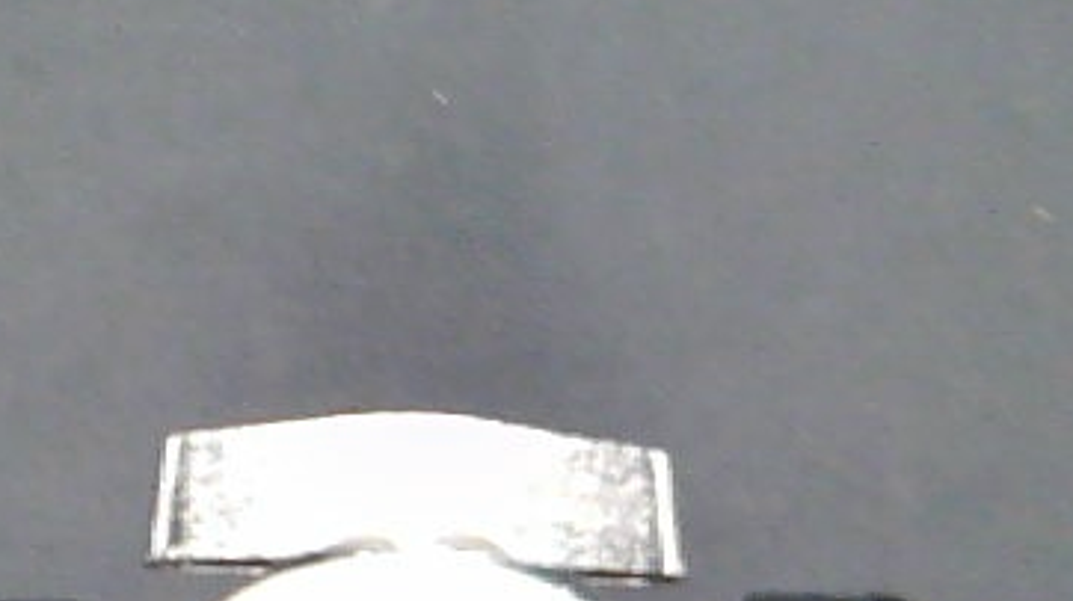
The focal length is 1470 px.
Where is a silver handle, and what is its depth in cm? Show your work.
Position in the image: (416, 498)
Opposite edges: (157, 485), (673, 499)
Size in pixels = √((673 − 157)² + (499 − 485)²) = 516 px
Physical size ≈ 4.9 cm
Depth = focal length × physical size / size in pixels = 1470 × 4.9 / 516 = 14.0 cm
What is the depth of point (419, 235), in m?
0.553
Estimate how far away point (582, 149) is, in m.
0.578
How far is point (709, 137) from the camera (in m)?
0.584
